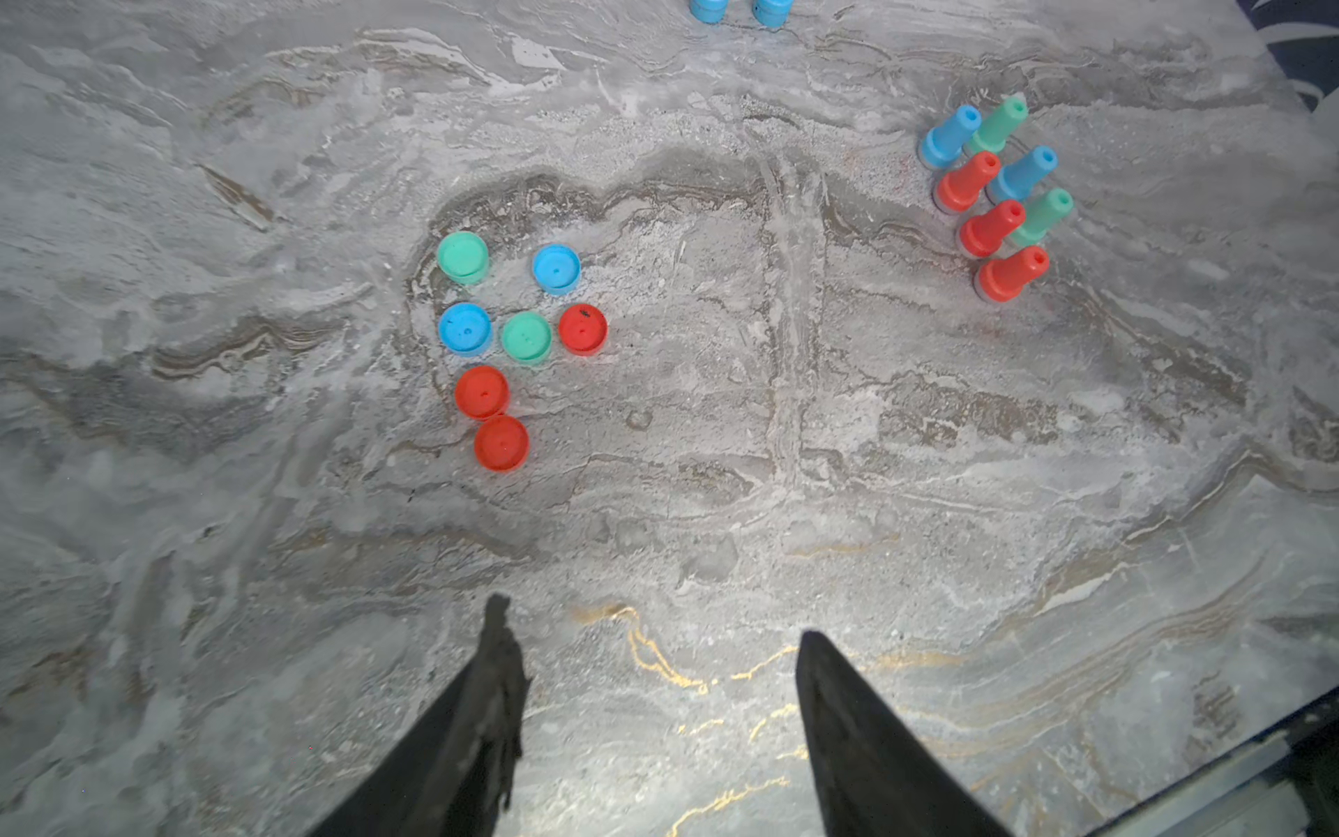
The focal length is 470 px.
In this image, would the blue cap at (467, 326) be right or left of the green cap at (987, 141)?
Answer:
Left
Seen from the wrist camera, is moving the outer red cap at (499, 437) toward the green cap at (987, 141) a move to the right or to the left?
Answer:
Right
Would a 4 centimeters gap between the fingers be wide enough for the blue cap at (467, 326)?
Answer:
Yes
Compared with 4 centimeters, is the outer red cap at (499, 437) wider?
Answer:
No
